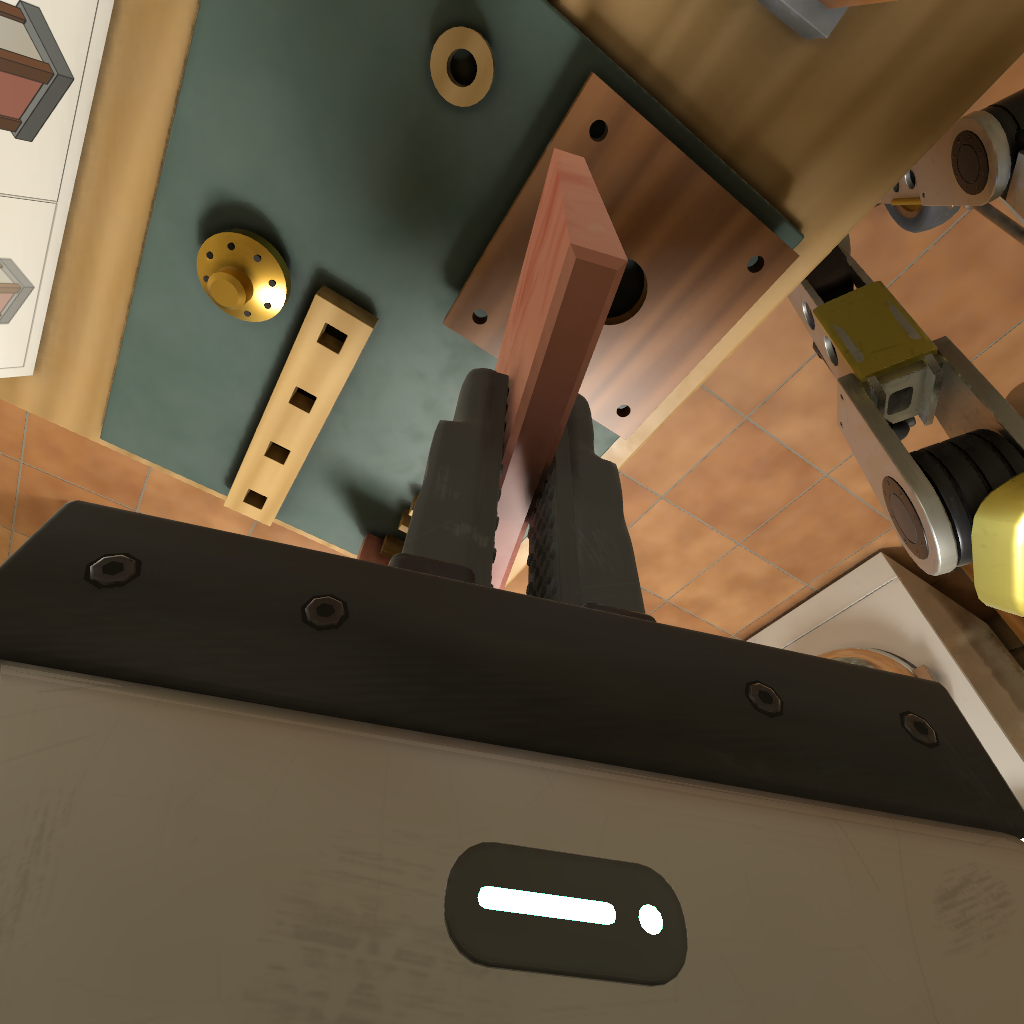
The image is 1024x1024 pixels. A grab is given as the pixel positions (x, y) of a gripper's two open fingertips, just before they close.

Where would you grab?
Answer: [[255, 396], [334, 437]]

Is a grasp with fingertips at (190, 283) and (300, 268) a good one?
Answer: Yes

